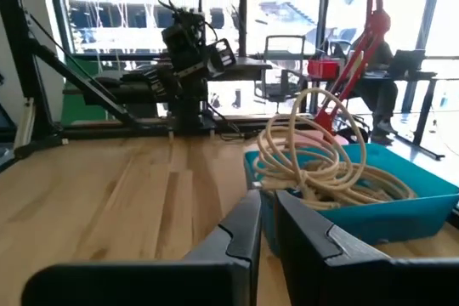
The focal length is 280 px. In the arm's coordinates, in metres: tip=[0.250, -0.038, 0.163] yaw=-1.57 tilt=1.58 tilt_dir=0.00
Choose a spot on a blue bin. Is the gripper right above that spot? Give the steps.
Blue bin: pixel (402, 220)
Spot straight below the gripper: below the image
Offset right in the image ≈ 0.186 m
Offset up in the image ≈ 0.196 m
Image right, in the arm's axes = (cos(yaw), sin(yaw)) = (cos(-1.57), sin(-1.57)) = (0.001, -1.000)
Image up, in the arm's axes = (-sin(yaw), cos(yaw)) = (1.000, 0.001)
Move = offset right × image right + offset up × image up = 0.186 × (0.001, -1.000) + 0.196 × (1.000, 0.001) = (0.196, -0.186) m
Target = tip + move = (0.250, -0.038) + (0.196, -0.186) = (0.446, -0.224) m
Length of the move = √(0.196² + (-0.186)²) = 0.270 m
Lined up (within 0.02 m)? 0.270 ≥ 0.02, so no
